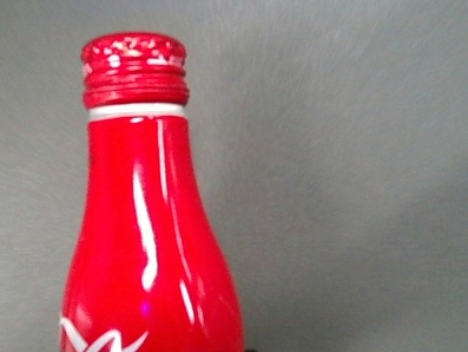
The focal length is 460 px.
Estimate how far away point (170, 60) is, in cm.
11.4
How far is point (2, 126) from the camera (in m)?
0.189
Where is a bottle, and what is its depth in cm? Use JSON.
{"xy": [151, 343], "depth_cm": 10.7}
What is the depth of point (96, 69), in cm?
11.3
